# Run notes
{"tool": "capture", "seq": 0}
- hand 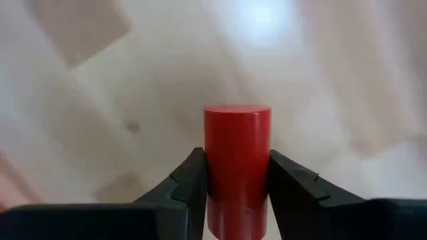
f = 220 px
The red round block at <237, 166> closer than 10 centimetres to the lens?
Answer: Yes.
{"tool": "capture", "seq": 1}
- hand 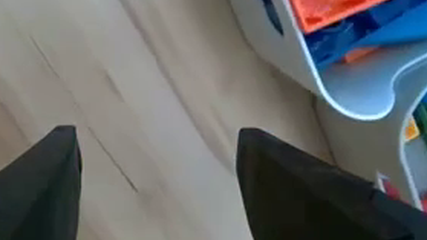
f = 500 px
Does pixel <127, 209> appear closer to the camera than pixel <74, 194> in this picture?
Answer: No.
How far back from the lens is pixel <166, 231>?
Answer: 28.0 centimetres.
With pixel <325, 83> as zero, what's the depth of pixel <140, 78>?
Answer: 3.5 centimetres.
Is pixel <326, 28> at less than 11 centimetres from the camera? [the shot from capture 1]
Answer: No.
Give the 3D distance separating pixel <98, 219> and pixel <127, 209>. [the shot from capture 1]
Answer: 1.6 centimetres.
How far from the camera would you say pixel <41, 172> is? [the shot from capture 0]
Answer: 14.2 centimetres.
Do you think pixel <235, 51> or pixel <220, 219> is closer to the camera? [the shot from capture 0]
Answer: Pixel <220, 219>.
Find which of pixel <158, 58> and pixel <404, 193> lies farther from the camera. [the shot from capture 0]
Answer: Pixel <404, 193>.
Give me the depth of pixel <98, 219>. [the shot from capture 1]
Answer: 26.6 centimetres.
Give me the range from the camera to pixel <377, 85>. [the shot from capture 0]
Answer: 12.4 centimetres.
